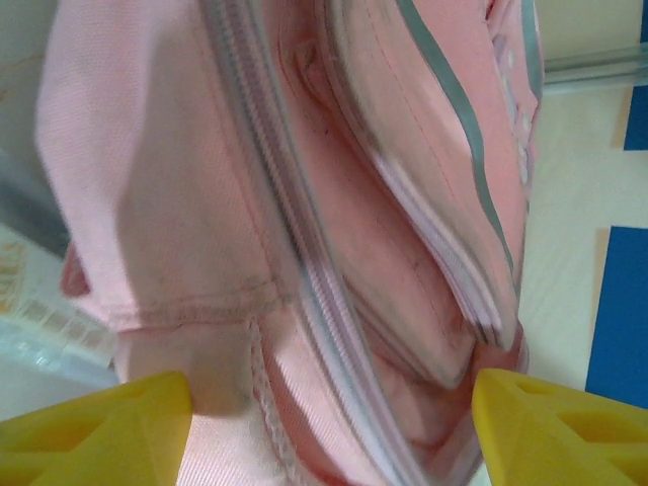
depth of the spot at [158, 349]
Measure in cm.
9.7
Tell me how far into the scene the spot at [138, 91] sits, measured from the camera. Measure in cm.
8.5
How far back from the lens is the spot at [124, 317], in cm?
10.0
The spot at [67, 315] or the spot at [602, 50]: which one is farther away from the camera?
spot at [602, 50]
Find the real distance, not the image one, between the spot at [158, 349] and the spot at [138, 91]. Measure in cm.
6.0
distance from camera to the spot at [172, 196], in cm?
8.9
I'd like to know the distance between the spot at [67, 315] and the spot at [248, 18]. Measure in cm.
10.5
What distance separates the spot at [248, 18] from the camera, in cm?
7.7
